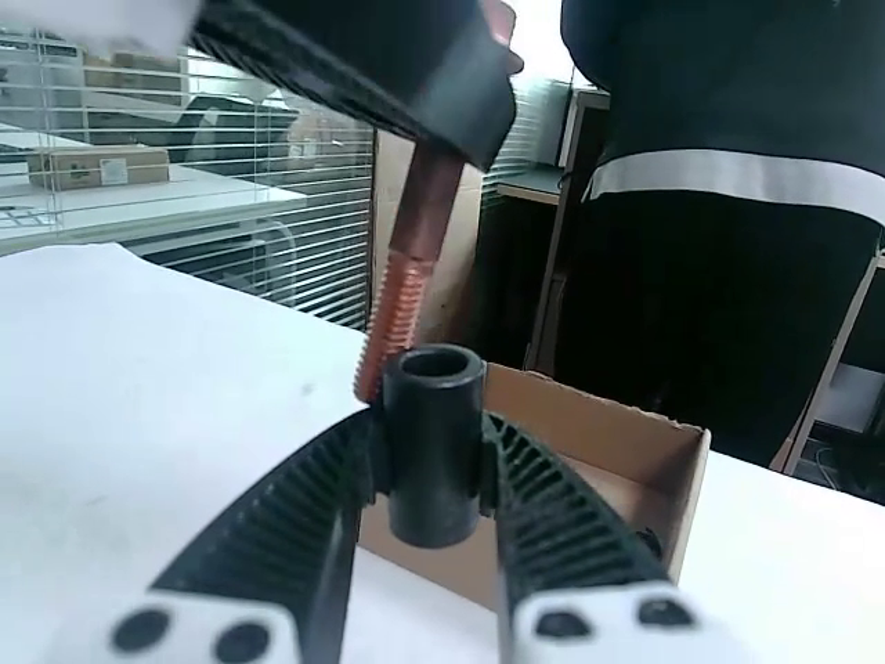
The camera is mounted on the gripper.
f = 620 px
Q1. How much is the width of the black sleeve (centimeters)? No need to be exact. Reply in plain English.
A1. Just about 2 centimeters.

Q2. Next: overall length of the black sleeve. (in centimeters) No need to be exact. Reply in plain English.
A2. About 5 centimeters.

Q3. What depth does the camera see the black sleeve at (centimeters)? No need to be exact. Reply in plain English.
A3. I'd say 13 centimeters.

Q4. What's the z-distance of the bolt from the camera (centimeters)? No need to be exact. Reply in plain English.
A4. I'd estimate 13 centimeters.

